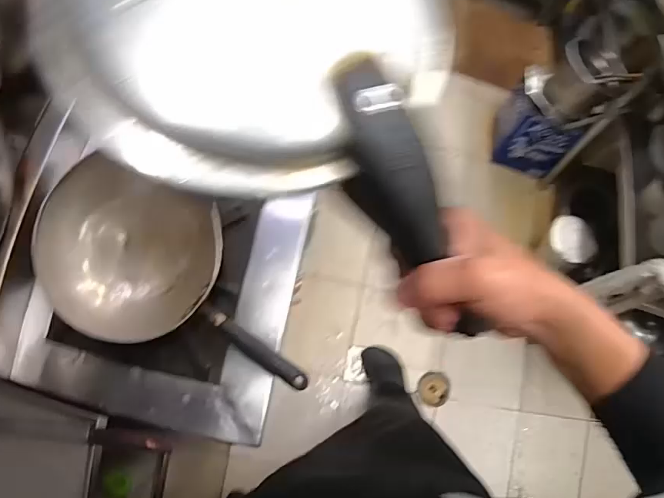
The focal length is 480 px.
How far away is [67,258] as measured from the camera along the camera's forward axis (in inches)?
26.57

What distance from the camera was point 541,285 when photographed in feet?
0.93

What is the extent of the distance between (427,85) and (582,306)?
0.18 meters

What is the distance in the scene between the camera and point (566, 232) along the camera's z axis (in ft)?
4.60

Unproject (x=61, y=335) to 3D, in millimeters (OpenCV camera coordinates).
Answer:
(-440, 128, 671)

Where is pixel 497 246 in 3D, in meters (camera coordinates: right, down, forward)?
(0.106, -0.003, 0.295)

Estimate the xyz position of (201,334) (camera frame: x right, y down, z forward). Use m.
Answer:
(-0.193, 0.123, 0.671)

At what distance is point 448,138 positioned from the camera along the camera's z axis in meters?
1.59

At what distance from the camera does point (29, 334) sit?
2.145ft

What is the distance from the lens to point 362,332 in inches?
58.14

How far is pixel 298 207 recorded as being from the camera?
75.7 cm

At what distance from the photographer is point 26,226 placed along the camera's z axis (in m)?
0.62

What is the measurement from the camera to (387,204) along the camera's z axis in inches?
11.21
